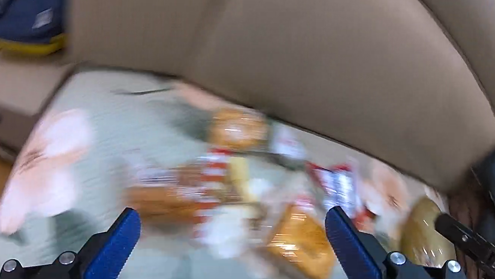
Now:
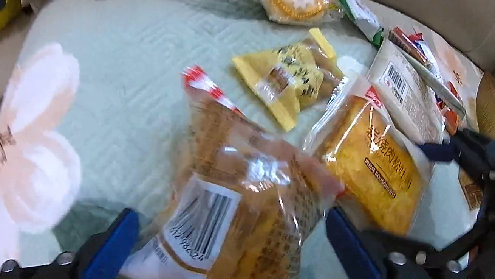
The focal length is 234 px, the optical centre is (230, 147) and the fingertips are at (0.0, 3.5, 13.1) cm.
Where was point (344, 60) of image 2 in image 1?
[256, 181]
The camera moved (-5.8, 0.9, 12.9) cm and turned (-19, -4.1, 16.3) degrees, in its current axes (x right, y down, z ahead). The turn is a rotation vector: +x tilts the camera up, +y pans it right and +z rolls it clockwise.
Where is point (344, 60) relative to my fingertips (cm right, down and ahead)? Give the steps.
In image 1: (256, 181)
Lens distortion: too large to triangulate
Depth ≈ 20.1 cm
Right of the camera ≈ 11.4 cm
Down from the camera ≈ -8.7 cm
Offset = (right, down, depth) - fingertips = (11.4, -8.7, 20.1) - (0.0, 3.5, 13.1) = (11.4, -12.2, 7.0) cm
Between the fingers? no
